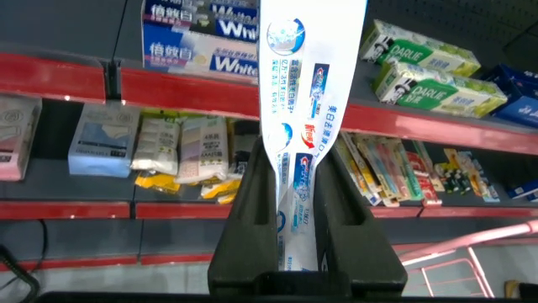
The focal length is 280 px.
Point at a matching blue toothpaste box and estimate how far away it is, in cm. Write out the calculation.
Position in the image: (516, 82)
Edge pixels: (510, 68), (510, 120)
Apparent size = 120 - 68 = 52 px
Physical size ~ 9.4 cm
Depth = focal length * physical size / apparent size = 280 * 9.4 / 52 = 50.6 cm
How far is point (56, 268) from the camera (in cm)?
87.3
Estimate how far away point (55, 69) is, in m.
0.27
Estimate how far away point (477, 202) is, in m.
1.03
